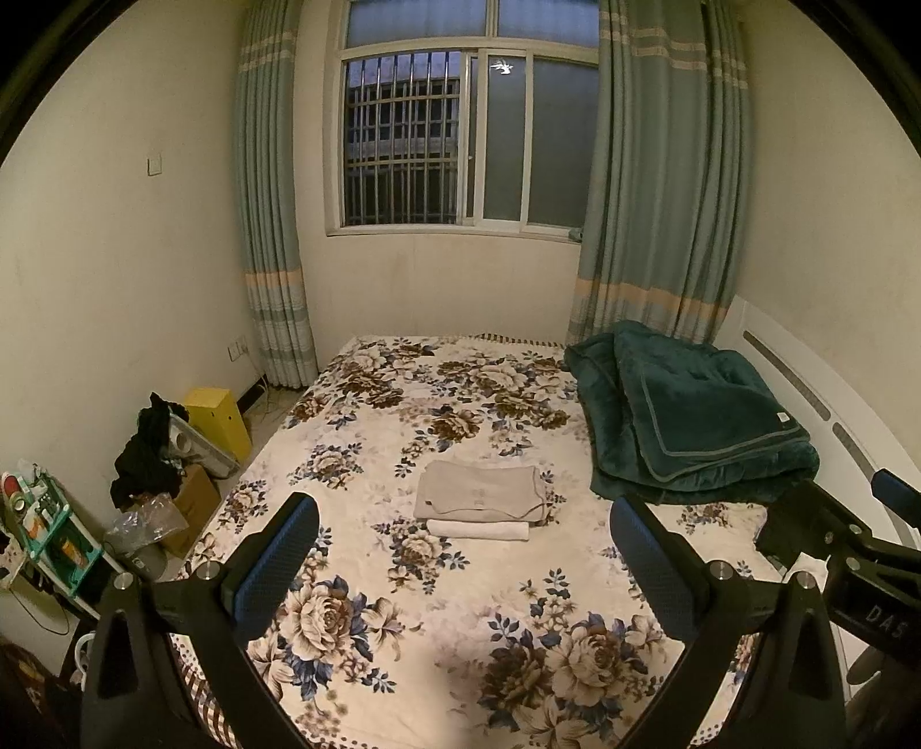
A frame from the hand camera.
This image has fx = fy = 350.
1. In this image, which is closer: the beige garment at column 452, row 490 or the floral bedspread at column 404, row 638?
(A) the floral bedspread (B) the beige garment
A
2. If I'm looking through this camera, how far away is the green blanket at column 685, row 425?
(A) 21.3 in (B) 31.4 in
B
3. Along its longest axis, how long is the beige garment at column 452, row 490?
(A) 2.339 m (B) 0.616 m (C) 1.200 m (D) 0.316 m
D
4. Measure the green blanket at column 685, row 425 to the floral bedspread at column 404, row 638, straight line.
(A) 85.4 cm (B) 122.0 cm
A
